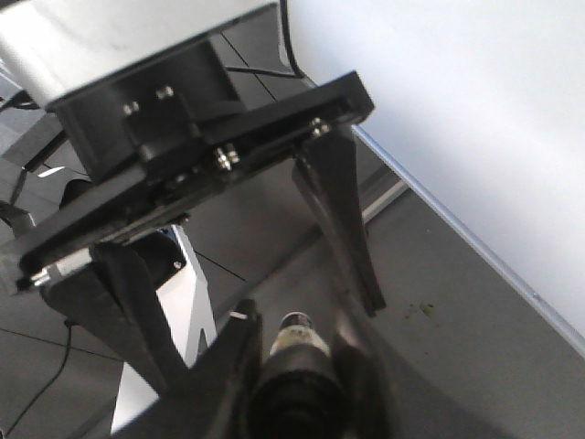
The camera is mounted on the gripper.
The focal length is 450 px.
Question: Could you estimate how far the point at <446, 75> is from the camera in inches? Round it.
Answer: ~17 inches

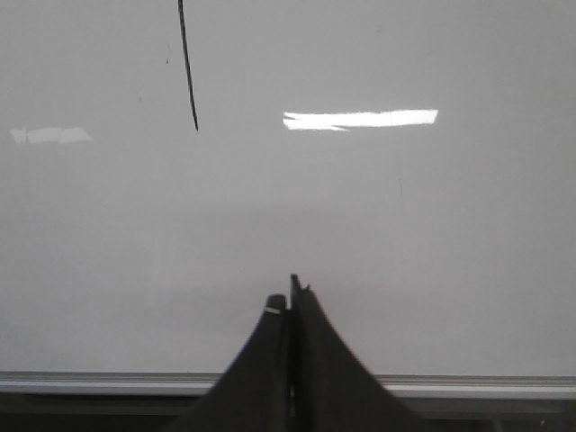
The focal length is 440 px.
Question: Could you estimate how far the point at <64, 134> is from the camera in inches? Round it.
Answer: ~14 inches

